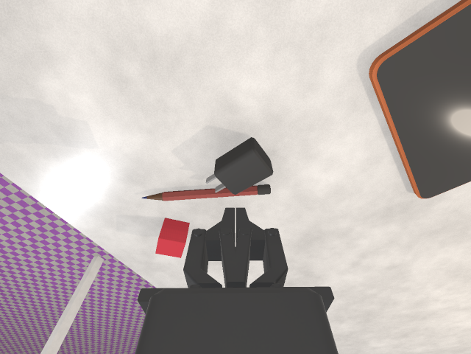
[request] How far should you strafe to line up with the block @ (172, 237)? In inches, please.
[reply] 2.5 in left
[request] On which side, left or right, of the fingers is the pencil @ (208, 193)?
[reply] left
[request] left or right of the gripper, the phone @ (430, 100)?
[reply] right
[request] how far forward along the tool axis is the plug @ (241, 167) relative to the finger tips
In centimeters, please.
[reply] ~4.2 cm
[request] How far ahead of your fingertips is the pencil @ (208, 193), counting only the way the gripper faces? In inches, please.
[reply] ~2.2 in
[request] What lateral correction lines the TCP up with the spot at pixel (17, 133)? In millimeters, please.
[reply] 175 mm left
